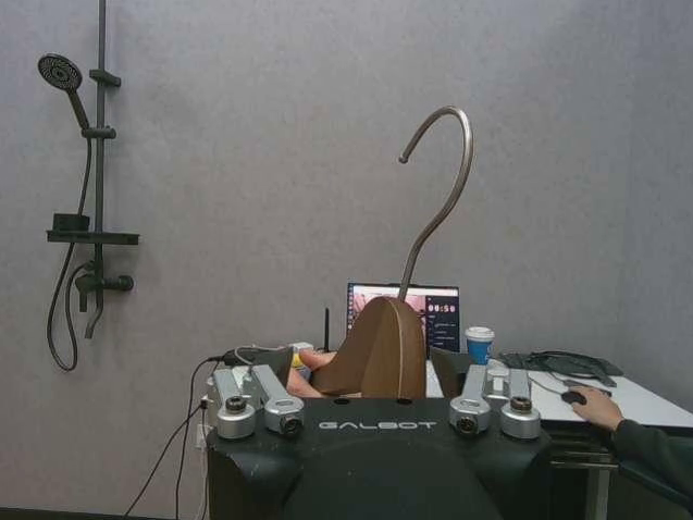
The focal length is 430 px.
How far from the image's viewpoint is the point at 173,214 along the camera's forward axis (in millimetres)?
1534

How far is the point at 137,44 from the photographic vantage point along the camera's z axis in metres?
1.512

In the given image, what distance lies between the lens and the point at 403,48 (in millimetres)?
1471

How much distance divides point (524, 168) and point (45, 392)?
1.941 meters

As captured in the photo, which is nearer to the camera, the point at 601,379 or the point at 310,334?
the point at 601,379

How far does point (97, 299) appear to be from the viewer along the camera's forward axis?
59.13 inches

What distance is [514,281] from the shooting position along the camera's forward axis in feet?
4.892

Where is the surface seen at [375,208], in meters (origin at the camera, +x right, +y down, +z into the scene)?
(0.104, -0.182, 1.501)

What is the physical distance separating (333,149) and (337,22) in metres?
0.440

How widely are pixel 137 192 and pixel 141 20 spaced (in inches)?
24.08

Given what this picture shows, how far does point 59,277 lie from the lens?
1549mm

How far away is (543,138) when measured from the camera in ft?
4.803

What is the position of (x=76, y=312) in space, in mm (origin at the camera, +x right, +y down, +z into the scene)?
(-1004, 196, 1564)

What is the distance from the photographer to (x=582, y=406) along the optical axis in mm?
1001

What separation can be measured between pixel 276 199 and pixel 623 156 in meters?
1.204

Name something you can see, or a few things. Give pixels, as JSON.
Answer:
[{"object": "wooden hanger", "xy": [374, 353]}]

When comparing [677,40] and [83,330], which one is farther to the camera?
[83,330]
